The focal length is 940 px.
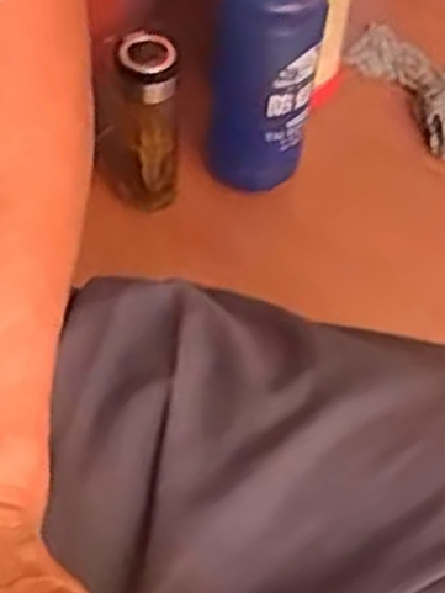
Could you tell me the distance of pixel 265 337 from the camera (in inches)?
15.61

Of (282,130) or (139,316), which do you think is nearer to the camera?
(139,316)

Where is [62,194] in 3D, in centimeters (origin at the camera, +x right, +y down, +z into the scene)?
(-6.1, -3.9, 35.8)

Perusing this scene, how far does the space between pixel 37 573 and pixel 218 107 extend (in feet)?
2.510

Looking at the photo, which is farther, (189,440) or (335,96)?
(335,96)

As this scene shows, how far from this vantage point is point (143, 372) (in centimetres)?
38.7

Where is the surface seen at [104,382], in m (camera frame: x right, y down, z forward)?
(-0.049, 0.036, 0.388)

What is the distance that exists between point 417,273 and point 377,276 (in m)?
0.046

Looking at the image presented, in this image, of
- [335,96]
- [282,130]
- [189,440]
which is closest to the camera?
[189,440]

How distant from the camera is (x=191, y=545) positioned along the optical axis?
36.2cm

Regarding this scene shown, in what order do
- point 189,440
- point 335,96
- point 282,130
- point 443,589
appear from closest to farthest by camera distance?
point 443,589 → point 189,440 → point 282,130 → point 335,96

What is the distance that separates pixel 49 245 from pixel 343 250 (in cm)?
77.9

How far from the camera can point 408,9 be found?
55.67 inches

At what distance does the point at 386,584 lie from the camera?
13.58 inches

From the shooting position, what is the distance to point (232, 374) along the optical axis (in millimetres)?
387

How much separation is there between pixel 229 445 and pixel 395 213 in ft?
2.443

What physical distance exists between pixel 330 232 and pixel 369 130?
0.419 feet

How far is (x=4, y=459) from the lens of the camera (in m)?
0.306

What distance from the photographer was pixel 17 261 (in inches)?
13.22

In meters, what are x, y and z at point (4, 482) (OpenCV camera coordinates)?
(-0.071, 0.060, 0.301)

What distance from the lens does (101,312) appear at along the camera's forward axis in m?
0.403

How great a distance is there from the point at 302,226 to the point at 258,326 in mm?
728
